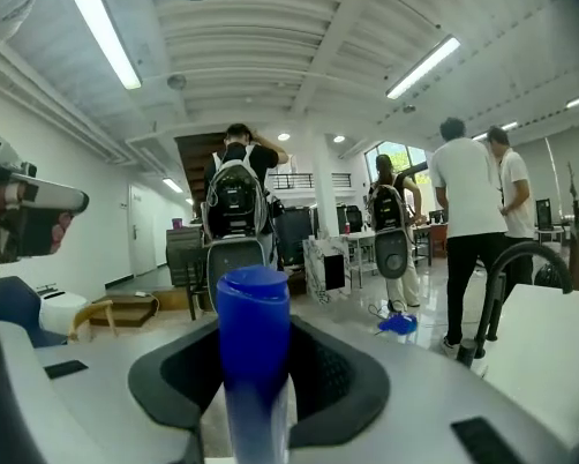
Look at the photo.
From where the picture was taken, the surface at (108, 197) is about 2.02 metres away.
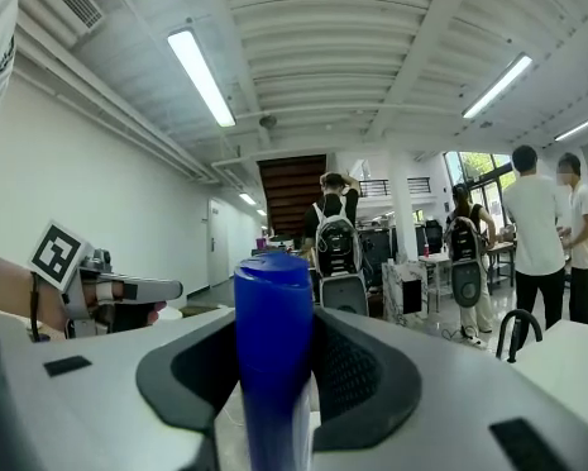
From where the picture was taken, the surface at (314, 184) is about 3.60 metres away.
